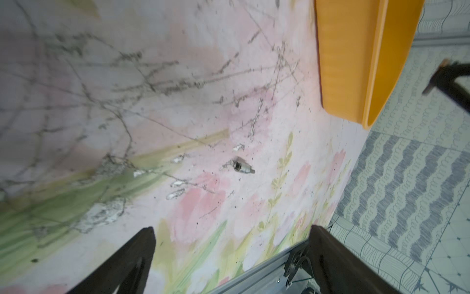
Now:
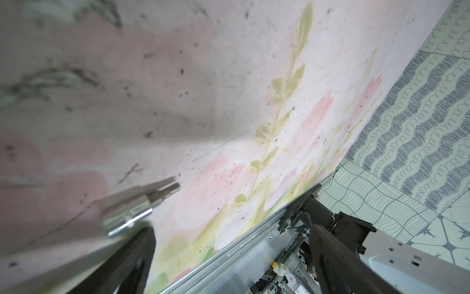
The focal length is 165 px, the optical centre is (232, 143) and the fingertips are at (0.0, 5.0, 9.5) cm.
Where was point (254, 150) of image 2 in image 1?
[270, 192]
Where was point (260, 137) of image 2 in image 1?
[273, 185]
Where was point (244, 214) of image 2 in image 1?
[261, 241]
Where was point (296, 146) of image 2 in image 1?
[292, 193]
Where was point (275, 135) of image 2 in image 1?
[280, 184]
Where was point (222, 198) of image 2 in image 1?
[253, 220]
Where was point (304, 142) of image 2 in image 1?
[297, 191]
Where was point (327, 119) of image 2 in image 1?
[309, 177]
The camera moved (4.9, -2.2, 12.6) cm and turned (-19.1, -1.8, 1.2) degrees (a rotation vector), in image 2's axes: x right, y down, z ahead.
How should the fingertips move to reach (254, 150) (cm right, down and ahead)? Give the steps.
In image 1: (270, 192)
Lens distortion: small
With the camera's turn undone = (270, 192) rotated by (19.1, 1.8, -1.2) degrees = (274, 135)
Disparity in x = 274 − 254 = 20 px
Pixels from centre = 274 − 232 = 42 px
Depth = (focal length × move right − pixels from centre × move ahead) ÷ disparity = (165 × 4.9 − 42 × 12.6) ÷ 20 = (808.5 − 529.2) ÷ 20 = 279.3 ÷ 20 = 14.0 cm
Right of the camera = (x − centre x) × depth ÷ focal length = (254 − 232) × 14.0 ÷ 165 = 1.9 cm
Down from the camera = (y − centre y) × depth ÷ focal length = (150 − 143) × 14.0 ÷ 165 = 0.6 cm
From the fingertips = (right, down, depth) − fingertips = (1.9, 0.6, 14.0) − (0.0, 5.0, 9.5) = (1.9, -4.4, 4.5) cm
Between the fingers? no
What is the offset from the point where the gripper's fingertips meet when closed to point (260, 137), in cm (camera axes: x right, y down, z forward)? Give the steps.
In image 1: (273, 185)
Lens distortion: small
With the camera's turn undone = (273, 185) rotated by (19.1, 1.8, -1.2) degrees = (278, 128)
Disparity in x = 278 − 260 = 18 px
Pixels from centre = 278 − 232 = 46 px
Depth = (focal length × move right − pixels from centre × move ahead) ÷ disparity = (165 × 4.9 − 46 × 12.6) ÷ 18 = (808.5 − 579.6) ÷ 18 = 228.9 ÷ 18 = 12.7 cm
Right of the camera = (x − centre x) × depth ÷ focal length = (260 − 232) × 12.7 ÷ 165 = 2.2 cm
Down from the camera = (y − centre y) × depth ÷ focal length = (137 − 143) × 12.7 ÷ 165 = -0.5 cm
From the fingertips = (right, down, depth) − fingertips = (2.2, -0.5, 12.7) − (0.0, 5.0, 9.5) = (2.2, -5.5, 3.2) cm
Between the fingers? no
